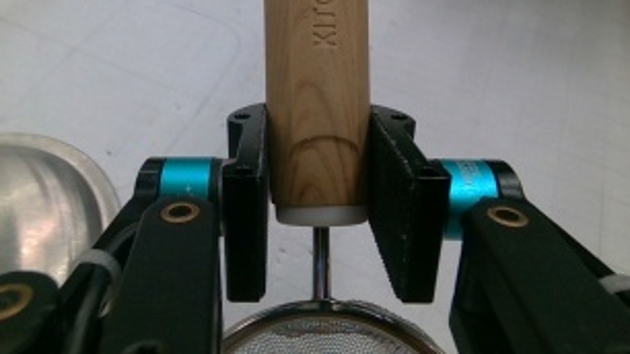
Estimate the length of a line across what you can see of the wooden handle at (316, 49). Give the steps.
Real size ≈ 2.1 cm
Endpoints: (265, 51), (366, 49)
Size in the image = sqrt((366 - 265)^2 + (51 - 49)^2) = 101 px
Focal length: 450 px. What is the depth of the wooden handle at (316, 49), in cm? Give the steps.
Depth = focal length * real size / size in the image = 450 * 2.1 / 101 = 9.4 cm
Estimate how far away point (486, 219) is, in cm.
6.7
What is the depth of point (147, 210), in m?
0.068
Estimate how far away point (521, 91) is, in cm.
28.6
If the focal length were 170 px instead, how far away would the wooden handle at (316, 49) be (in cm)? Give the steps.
Depth = focal length * real size / size in the image = 170 * 2.1 / 101 = 3.5 cm
